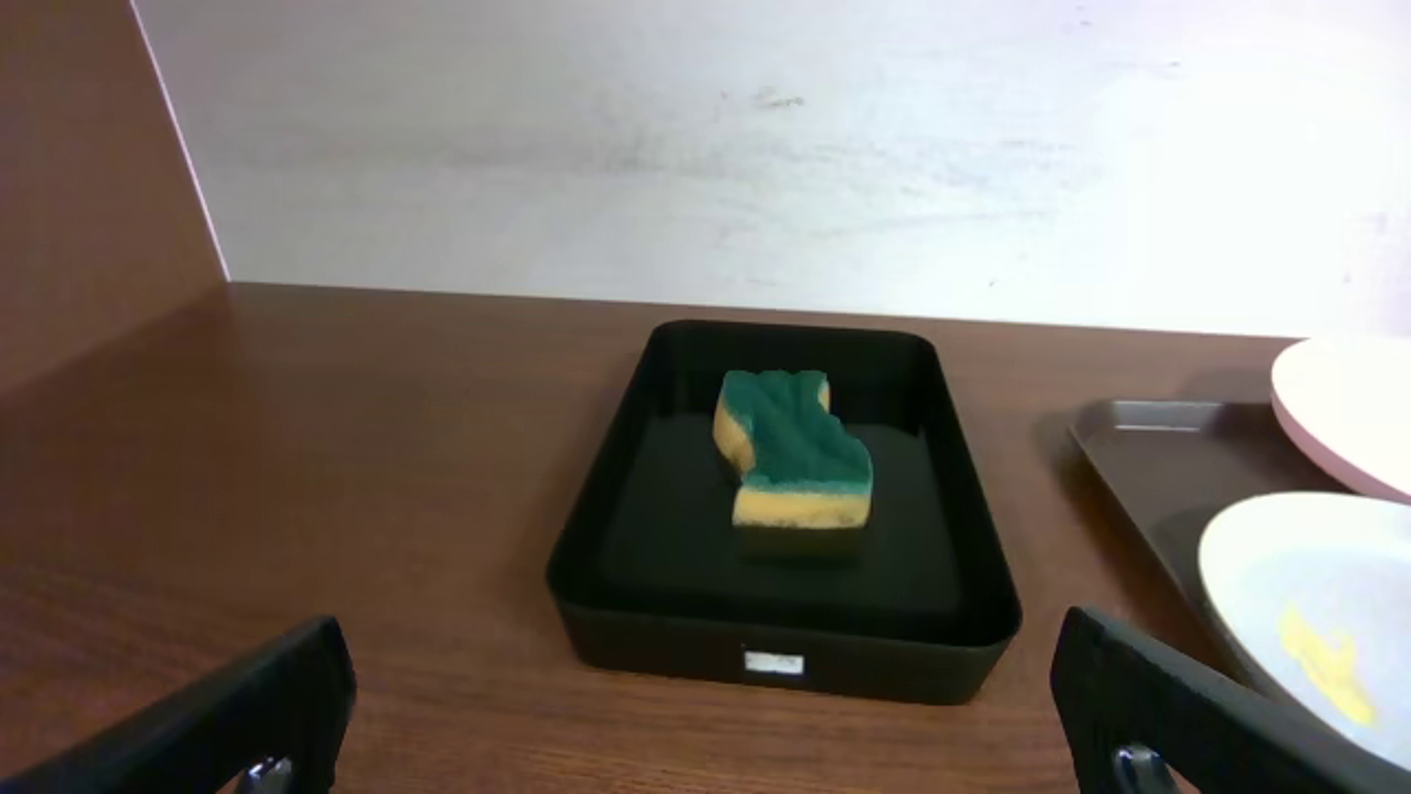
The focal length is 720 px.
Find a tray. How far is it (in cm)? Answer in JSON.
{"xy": [821, 636], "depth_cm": 26.0}
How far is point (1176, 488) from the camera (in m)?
0.400
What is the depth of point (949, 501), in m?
0.383
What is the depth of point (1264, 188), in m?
0.531
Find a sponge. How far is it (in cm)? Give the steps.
Pixel: (790, 451)
Endpoints: (722, 449), (867, 449)
Size in pixels = 867 - 722 = 145 px
Physical size ≈ 8.4 cm
Distance from the camera = focal length · physical size / size in pixels = 720 · 8.4 / 145 = 41.7 cm
